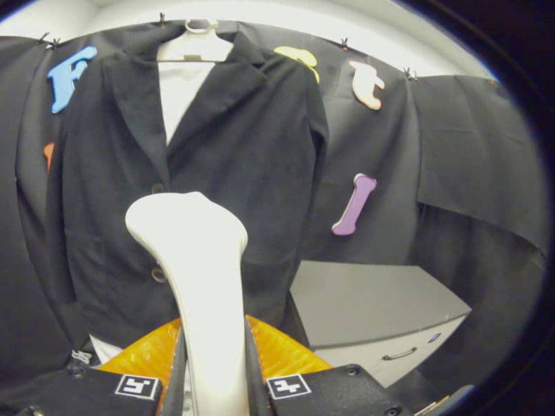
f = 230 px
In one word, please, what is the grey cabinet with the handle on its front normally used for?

Storage

From the camera's point of view, which is nearer: the hanging jacket at pixel [121, 183] or the steamer at pixel [198, 267]?

The steamer is in front.

Depth of the spot at [336, 327] from the viewer in centimeters?

The depth is 31 centimetres.

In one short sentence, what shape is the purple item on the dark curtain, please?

It is shaped like a capital letter I.

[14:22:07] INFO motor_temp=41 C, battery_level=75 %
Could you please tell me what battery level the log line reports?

75 %

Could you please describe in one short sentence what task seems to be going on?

A white handheld device, possibly a steamer, is being held up to a piece of hanging clothing.

Compute the depth of the spot at [335, 103] in camera coordinates. (Unit: centimeters)

About 77 centimetres from the camera.

please estimate depth for the spot at [135, 303]
(Unit: centimeters)

Roughly 26 centimetres.

